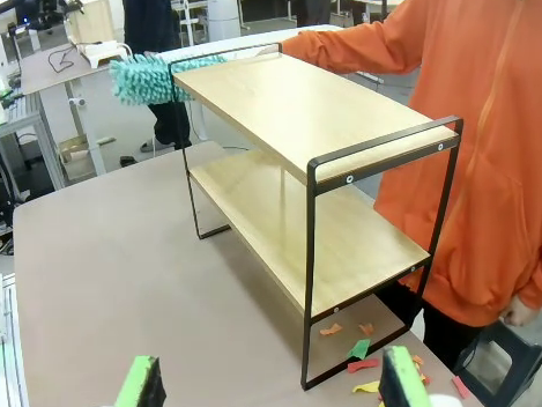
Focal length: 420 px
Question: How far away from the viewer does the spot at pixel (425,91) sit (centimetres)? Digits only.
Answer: 63

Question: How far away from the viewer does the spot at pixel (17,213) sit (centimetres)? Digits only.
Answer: 95

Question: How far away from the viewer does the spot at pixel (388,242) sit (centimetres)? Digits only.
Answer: 57

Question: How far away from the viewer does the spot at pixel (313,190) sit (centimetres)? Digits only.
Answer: 36

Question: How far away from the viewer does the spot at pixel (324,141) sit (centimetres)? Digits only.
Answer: 42

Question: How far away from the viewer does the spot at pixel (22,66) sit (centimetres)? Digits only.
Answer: 237

